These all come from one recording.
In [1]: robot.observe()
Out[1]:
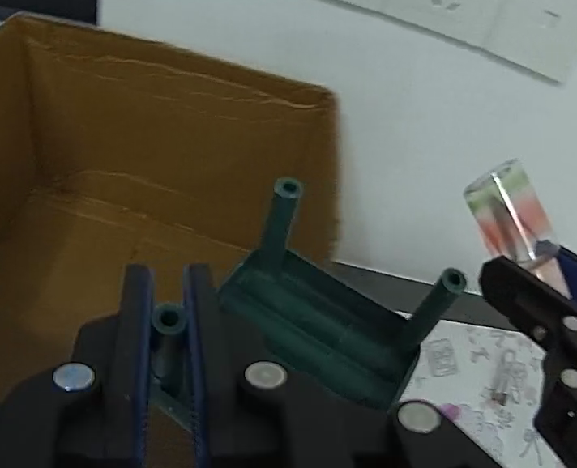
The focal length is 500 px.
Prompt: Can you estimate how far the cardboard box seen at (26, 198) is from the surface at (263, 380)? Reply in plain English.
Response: Straight-line distance, the surface at (263, 380) to the cardboard box seen at (26, 198): 47.2 cm.

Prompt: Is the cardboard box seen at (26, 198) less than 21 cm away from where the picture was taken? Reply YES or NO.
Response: NO

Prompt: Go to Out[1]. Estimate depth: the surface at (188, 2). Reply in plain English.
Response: The depth at the surface at (188, 2) is 33.6 cm.

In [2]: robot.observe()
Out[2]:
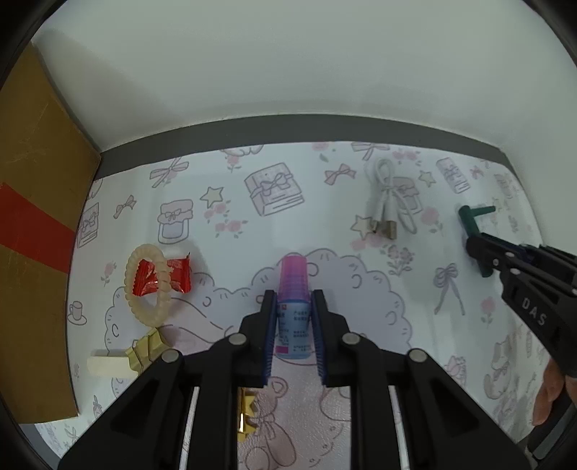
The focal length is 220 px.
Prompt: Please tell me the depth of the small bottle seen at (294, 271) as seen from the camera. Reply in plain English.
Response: The depth of the small bottle seen at (294, 271) is 12.6 cm.

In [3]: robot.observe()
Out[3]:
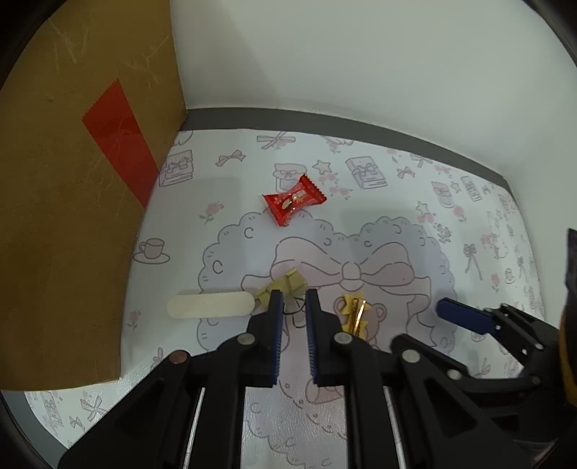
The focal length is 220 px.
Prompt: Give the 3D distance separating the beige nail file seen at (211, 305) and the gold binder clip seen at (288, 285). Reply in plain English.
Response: Straight-line distance, the beige nail file seen at (211, 305) to the gold binder clip seen at (288, 285): 5.6 cm.

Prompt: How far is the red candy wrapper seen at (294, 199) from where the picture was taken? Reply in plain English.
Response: The camera sees the red candy wrapper seen at (294, 199) at a depth of 17.0 cm.

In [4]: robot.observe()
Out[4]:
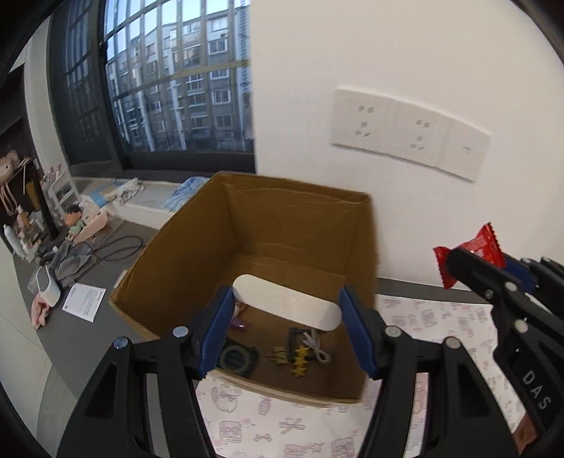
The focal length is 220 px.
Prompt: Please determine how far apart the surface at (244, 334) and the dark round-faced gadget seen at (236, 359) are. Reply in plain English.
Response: The surface at (244, 334) and the dark round-faced gadget seen at (236, 359) are 5.5 cm apart.

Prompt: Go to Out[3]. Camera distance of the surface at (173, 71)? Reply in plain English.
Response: The distance from the camera to the surface at (173, 71) is 14.9 cm.

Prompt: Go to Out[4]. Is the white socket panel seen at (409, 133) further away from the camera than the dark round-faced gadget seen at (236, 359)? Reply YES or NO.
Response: NO

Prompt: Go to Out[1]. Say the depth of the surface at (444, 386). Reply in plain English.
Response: The surface at (444, 386) has a depth from the camera of 50.0 cm.

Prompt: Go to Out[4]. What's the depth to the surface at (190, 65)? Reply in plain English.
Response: From where the picture was taken, the surface at (190, 65) is about 49.9 cm away.

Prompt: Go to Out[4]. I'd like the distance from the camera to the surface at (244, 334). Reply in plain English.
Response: The depth at the surface at (244, 334) is 36.2 cm.

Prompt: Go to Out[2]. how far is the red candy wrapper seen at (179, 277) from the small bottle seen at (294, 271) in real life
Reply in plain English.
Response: Measured in 3D, the distance from the small bottle seen at (294, 271) to the red candy wrapper seen at (179, 277) is 7.3 cm.

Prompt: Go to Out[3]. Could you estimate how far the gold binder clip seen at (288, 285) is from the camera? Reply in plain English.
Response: Along the camera's viewing axis, the gold binder clip seen at (288, 285) is 15.3 cm out.

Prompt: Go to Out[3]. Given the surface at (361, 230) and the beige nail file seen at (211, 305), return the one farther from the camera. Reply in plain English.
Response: From the camera's viewpoint, the farther of the surface at (361, 230) and the beige nail file seen at (211, 305) is the surface at (361, 230).

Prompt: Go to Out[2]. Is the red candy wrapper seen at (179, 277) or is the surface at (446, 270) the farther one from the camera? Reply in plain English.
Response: Given the red candy wrapper seen at (179, 277) and the surface at (446, 270), the farther one from the lens is the surface at (446, 270).

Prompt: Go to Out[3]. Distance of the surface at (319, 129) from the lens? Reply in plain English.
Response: The depth at the surface at (319, 129) is 23.4 cm.

